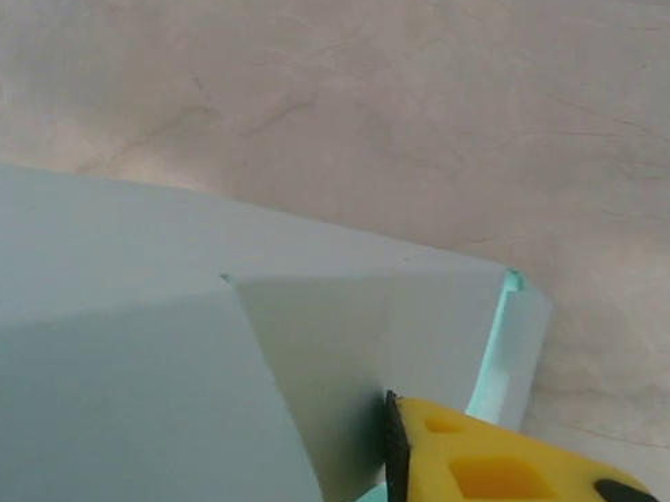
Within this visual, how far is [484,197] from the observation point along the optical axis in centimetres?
20.7

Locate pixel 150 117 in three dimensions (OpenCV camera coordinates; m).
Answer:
(-0.099, -0.072, 0.284)

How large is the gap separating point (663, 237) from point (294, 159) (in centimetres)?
15.0

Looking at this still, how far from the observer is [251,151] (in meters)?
0.25

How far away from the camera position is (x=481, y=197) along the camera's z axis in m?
0.21

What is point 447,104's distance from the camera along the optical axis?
0.715ft

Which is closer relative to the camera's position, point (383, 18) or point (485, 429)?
point (485, 429)

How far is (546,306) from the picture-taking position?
0.19 meters

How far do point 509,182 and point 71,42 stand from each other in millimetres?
276

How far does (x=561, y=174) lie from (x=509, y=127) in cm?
2.7

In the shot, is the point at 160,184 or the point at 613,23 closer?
the point at 613,23

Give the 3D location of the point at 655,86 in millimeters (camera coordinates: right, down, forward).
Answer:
(115, -59, 188)

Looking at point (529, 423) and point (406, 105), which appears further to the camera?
point (406, 105)

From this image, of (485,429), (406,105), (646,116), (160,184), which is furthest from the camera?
(160,184)

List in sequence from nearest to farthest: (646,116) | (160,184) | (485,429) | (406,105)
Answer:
(485,429) → (646,116) → (406,105) → (160,184)

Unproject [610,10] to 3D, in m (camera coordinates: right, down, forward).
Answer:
(0.104, -0.091, 0.197)

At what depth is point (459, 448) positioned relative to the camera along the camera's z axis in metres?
0.07

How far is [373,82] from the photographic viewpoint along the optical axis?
0.765 ft

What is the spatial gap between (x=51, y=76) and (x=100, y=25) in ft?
0.15

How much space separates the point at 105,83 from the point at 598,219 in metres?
0.27

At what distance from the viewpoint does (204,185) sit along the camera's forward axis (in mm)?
263

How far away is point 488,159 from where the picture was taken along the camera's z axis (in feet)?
0.68

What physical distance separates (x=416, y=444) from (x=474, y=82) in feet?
0.58
